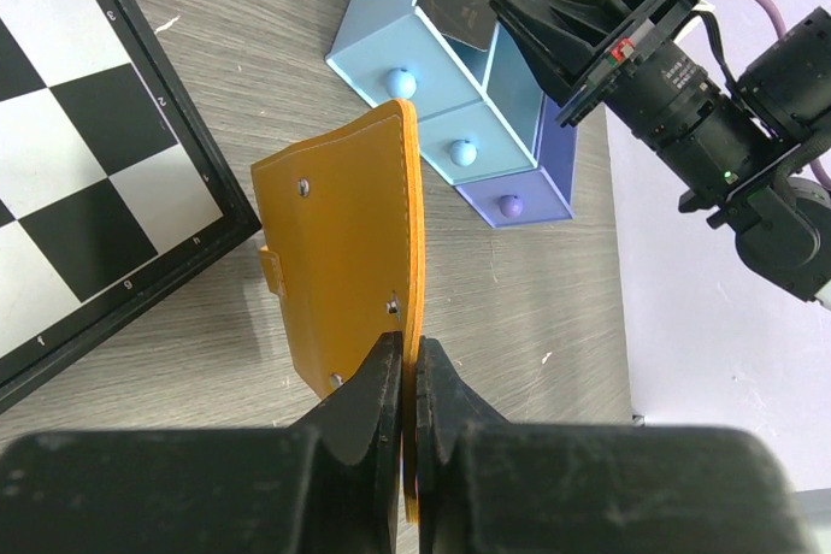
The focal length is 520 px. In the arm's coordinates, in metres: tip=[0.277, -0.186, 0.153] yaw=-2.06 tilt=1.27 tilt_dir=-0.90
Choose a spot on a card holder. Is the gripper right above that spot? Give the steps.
Card holder: at (345, 251)
Going straight down, the gripper lands at: (333, 349)
Offset right in the picture ~ -0.013 m, after correcting for the viewing angle (in raw pixels, the point is right of the landing spot)
Offset up in the picture ~ 0.027 m
Picture right, in the arm's axes = (cos(yaw), sin(yaw)) = (cos(-2.06), sin(-2.06)) = (-0.470, -0.883)
Picture up, in the arm's axes = (-sin(yaw), cos(yaw)) = (0.883, -0.470)
Move = offset right * picture right + offset up * picture up = -0.013 * (-0.470, -0.883) + 0.027 * (0.883, -0.470) = (0.030, -0.001) m
Goal = tip + move = (0.277, -0.186) + (0.030, -0.001) = (0.307, -0.187) m
Distance to move = sqrt(0.030**2 + (-0.001)**2) = 0.030 m
Lined up (within 0.02 m)? 0.030 >= 0.02, so no
